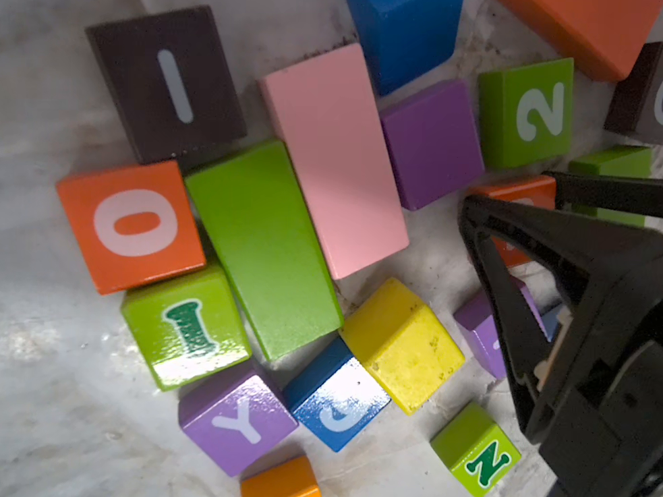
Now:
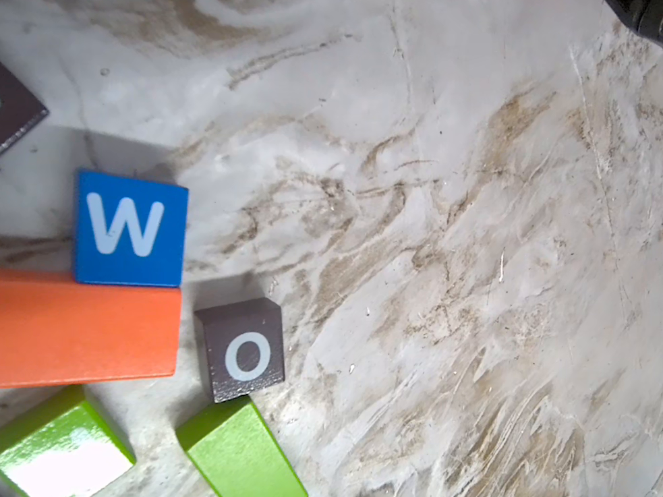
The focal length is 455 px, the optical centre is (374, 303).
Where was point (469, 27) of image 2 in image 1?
out of view
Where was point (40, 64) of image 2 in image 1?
out of view
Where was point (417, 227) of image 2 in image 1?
out of view
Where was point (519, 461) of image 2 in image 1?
out of view
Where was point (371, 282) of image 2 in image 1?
out of view
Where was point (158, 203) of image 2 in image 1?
out of view
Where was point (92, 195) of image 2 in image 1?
out of view
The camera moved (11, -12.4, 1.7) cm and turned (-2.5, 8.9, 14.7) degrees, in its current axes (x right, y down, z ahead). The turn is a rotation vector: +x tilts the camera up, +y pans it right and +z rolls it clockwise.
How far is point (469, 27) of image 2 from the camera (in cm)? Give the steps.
Same point in image 1: out of view, so can't triangulate
Estimated depth ~ 20.8 cm
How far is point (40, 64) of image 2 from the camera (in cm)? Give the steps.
Same point in image 1: out of view, so can't triangulate
Estimated depth ~ 12.5 cm
